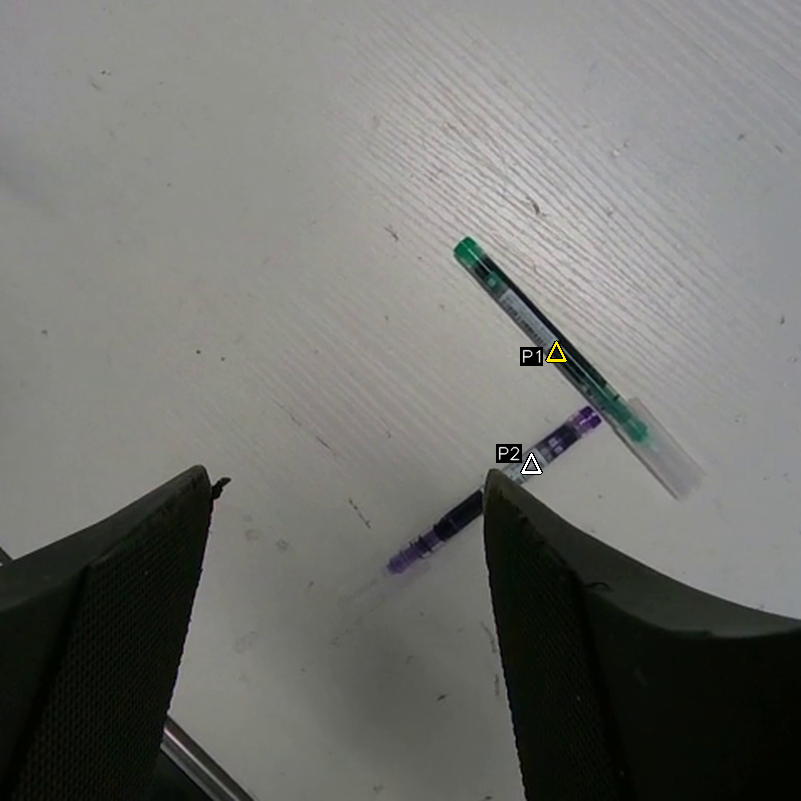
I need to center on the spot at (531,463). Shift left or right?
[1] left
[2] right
2
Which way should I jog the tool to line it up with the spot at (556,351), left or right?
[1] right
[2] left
1
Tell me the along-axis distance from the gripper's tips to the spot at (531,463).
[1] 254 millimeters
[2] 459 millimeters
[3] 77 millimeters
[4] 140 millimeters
3
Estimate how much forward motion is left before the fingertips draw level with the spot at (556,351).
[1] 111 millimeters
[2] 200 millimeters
1
